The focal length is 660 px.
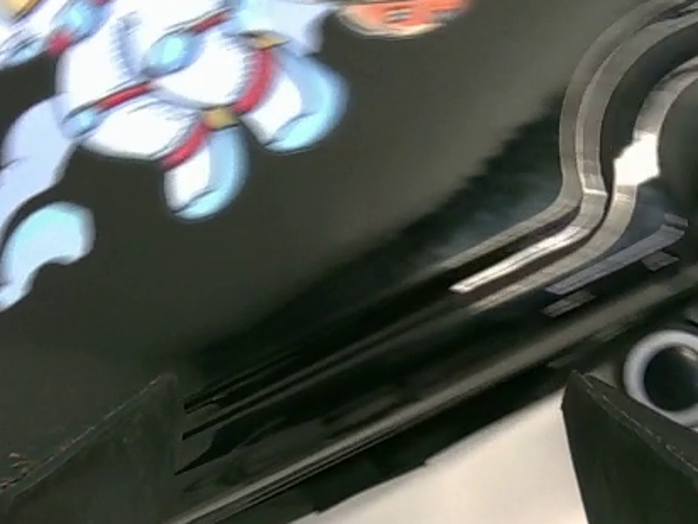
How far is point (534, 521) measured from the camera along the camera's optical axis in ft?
1.158

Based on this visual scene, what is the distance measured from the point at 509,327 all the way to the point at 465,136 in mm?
50

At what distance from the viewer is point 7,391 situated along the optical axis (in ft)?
0.590

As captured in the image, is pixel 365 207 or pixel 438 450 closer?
pixel 365 207

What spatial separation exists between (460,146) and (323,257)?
4.5 cm

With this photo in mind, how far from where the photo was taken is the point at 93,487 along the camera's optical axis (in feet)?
0.355

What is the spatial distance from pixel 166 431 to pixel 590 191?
115mm

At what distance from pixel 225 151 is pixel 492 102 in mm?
72

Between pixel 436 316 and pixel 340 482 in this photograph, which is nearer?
pixel 436 316

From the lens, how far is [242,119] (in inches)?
7.21

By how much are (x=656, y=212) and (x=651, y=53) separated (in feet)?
0.135

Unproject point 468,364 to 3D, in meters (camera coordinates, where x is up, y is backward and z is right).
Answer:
(-0.027, -0.174, 0.032)

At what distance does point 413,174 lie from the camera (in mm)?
172

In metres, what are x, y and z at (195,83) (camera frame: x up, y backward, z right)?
(0.048, -0.188, -0.042)

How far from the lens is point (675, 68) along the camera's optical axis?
16.5 centimetres

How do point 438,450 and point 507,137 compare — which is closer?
point 507,137

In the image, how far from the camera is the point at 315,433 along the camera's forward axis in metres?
0.176

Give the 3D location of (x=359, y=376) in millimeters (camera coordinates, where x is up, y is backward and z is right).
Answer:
(-30, -171, 3)

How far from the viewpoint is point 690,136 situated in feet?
0.537

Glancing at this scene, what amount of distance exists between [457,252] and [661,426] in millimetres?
75

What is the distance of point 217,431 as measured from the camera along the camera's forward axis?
0.172 m
